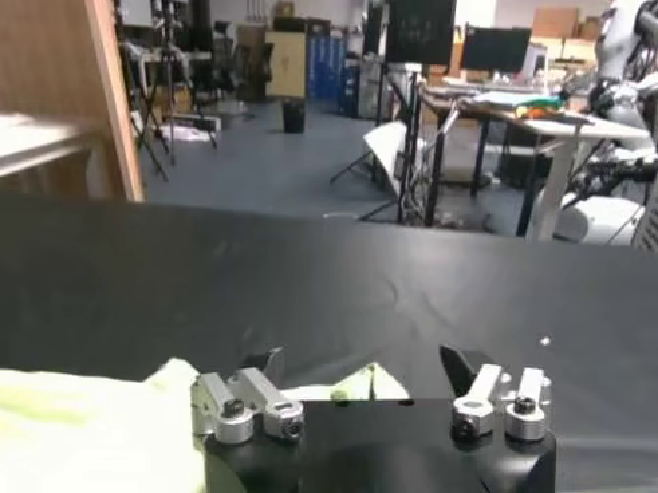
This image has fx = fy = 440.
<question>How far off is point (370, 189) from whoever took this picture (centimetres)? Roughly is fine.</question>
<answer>335 cm</answer>
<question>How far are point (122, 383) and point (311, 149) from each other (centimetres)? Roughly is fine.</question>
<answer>432 cm</answer>
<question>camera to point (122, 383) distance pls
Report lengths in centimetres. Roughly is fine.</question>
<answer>28 cm</answer>
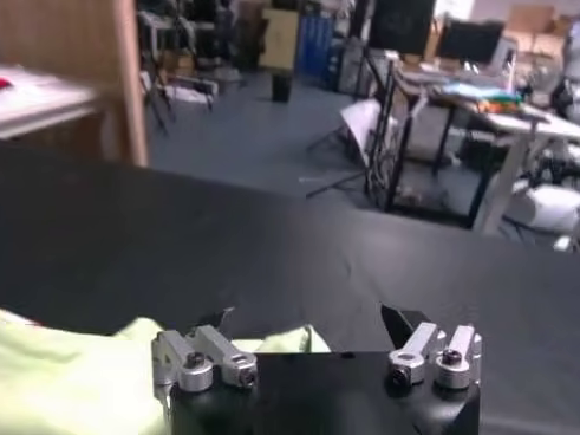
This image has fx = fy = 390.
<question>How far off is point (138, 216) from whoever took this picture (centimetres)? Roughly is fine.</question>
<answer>49 cm</answer>
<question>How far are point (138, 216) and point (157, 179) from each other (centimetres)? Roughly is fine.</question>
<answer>12 cm</answer>
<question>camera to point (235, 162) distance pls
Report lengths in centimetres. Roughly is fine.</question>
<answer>299 cm</answer>
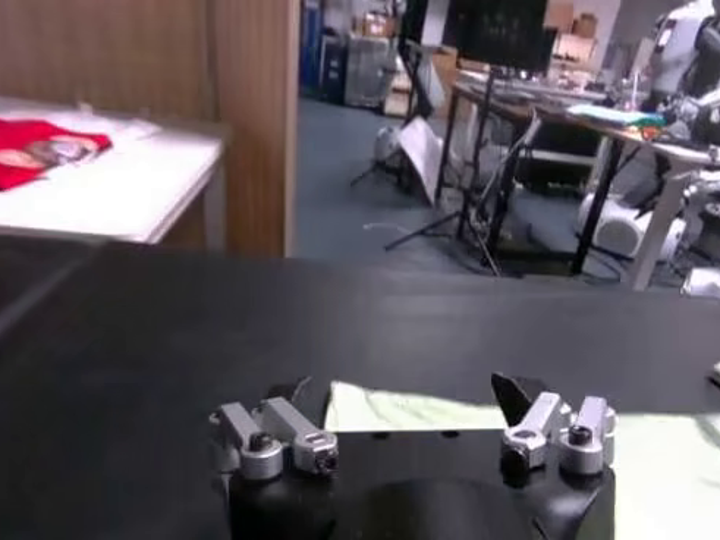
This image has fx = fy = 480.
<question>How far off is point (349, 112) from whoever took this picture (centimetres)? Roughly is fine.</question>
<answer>578 cm</answer>
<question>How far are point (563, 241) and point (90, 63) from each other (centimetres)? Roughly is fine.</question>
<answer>254 cm</answer>
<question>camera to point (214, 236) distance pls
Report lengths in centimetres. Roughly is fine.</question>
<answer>107 cm</answer>
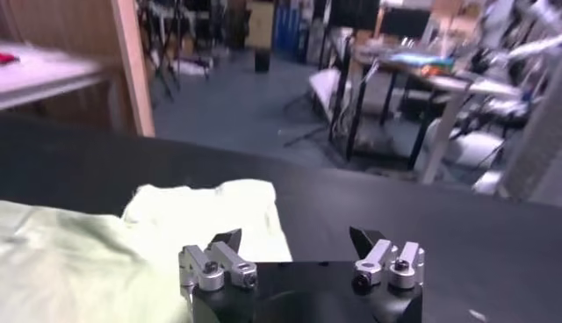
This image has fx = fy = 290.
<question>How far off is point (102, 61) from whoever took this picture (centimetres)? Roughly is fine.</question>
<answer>97 cm</answer>
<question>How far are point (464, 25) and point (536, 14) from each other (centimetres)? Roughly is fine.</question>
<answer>468 cm</answer>
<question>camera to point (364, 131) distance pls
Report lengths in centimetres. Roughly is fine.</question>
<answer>289 cm</answer>
